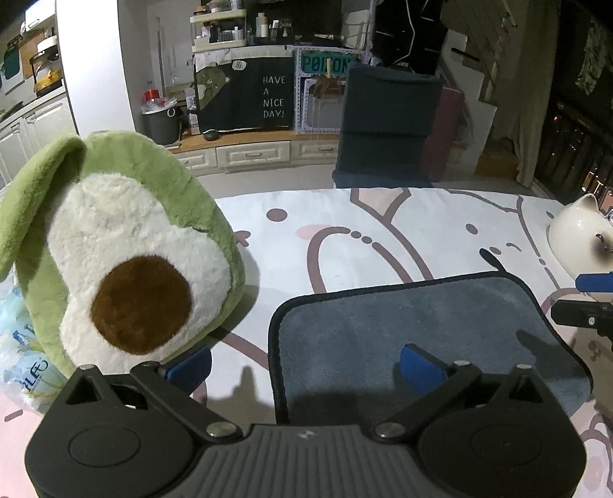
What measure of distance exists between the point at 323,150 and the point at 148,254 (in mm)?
1869

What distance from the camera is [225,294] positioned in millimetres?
204

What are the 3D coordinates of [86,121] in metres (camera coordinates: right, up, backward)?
(-1.393, 1.011, -1.207)

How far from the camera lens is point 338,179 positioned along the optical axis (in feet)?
3.321

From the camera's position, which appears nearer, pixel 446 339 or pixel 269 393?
pixel 269 393

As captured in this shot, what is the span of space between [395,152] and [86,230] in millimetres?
1086

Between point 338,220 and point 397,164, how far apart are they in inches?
34.17

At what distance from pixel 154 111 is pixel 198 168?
51.5 centimetres

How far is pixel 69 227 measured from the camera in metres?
0.127

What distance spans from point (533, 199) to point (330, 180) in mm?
1462

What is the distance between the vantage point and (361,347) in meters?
0.218

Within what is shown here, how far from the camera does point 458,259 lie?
30.2 cm

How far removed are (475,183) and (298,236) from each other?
7.700 ft

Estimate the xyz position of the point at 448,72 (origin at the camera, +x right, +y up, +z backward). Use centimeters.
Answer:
(97.3, 140.5, -138.2)

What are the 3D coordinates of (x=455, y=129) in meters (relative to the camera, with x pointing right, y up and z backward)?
(1.017, 1.019, -1.549)

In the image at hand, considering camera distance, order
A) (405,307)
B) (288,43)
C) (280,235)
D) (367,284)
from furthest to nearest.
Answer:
(288,43) → (280,235) → (367,284) → (405,307)

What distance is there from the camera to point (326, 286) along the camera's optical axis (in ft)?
0.878

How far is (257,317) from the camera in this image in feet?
0.797

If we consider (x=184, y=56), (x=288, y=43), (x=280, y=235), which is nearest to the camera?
(x=280, y=235)

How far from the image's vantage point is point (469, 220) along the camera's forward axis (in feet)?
1.169

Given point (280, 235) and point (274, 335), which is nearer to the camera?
point (274, 335)

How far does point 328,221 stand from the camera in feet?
1.078

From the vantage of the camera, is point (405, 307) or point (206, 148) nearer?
point (405, 307)
